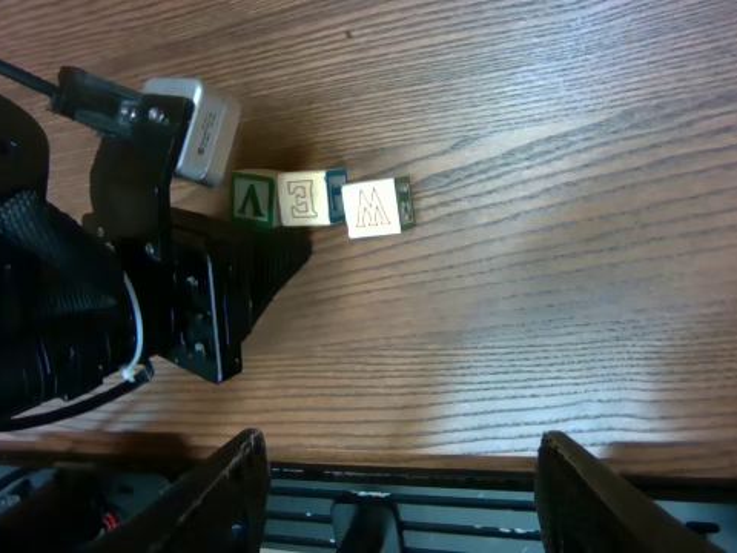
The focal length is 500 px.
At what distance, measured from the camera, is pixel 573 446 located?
3.21 inches

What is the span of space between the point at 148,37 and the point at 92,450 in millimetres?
341

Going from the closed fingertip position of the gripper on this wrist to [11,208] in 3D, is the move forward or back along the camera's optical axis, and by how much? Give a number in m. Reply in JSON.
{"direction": "forward", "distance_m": 0.041}

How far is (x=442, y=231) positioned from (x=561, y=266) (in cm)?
6.9

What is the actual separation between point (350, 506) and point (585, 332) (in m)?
0.19

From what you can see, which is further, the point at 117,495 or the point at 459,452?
the point at 117,495

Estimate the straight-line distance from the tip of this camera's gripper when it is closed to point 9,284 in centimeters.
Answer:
12.6

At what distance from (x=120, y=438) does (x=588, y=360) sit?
0.38 meters

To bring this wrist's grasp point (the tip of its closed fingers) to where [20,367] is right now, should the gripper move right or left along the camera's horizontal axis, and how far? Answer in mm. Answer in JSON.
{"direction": "left", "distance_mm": 126}

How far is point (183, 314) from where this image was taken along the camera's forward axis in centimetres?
22.9

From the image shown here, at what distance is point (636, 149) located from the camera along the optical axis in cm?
24.2

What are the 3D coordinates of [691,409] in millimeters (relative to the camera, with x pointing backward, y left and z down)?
(-260, -177, 73)

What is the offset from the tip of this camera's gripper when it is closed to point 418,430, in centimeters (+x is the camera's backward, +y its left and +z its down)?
(-23.0, -2.7, 6.6)

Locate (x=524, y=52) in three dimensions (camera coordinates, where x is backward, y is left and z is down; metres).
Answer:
(-0.250, -0.080, -0.115)

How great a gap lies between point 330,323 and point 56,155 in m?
0.24

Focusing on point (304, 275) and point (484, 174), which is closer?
point (484, 174)

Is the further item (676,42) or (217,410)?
(217,410)

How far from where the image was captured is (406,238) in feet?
0.97

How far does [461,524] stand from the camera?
31.3cm

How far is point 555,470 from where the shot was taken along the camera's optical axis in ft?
0.27

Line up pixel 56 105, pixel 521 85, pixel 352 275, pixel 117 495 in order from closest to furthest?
pixel 56 105 < pixel 521 85 < pixel 352 275 < pixel 117 495

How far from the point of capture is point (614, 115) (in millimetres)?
242

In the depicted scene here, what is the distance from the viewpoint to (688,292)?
0.812ft

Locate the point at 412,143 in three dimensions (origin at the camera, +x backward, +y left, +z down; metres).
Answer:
(-0.282, -0.025, -0.075)

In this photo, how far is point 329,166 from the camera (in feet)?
0.99

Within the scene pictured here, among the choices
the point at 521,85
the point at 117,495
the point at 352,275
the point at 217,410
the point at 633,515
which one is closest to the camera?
the point at 633,515

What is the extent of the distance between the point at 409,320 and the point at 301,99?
0.486 feet
